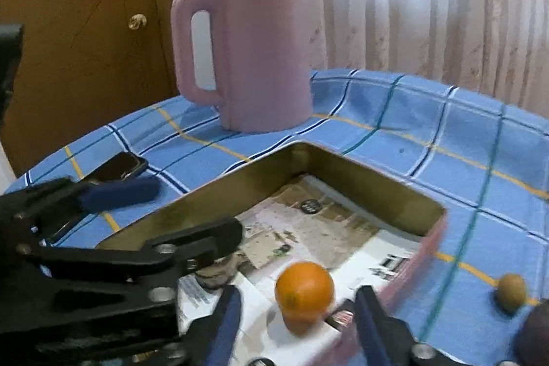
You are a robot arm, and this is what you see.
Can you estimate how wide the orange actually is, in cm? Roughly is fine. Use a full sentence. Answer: In reality, the orange is 3 cm wide.
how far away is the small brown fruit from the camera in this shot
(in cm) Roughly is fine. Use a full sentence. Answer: The small brown fruit has a depth from the camera of 16 cm.
